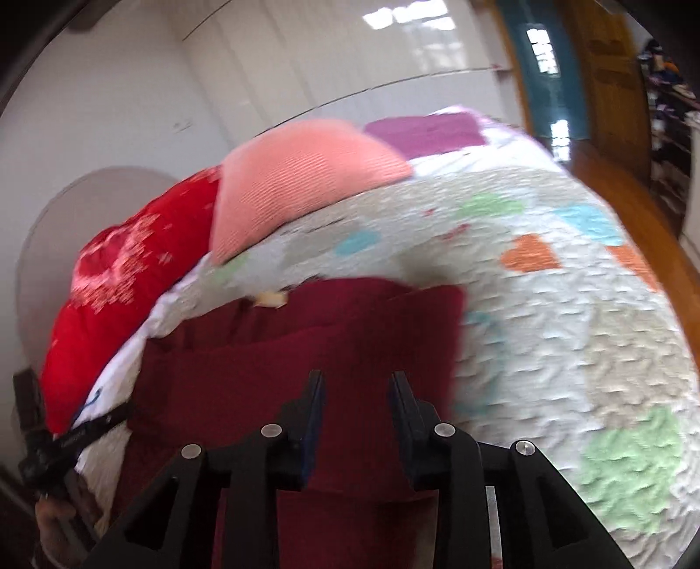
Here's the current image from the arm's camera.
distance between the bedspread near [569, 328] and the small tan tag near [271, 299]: 30.6 cm
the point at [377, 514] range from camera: 12.2 cm
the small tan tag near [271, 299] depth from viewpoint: 31.6 cm
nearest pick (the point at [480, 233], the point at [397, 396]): the point at [397, 396]
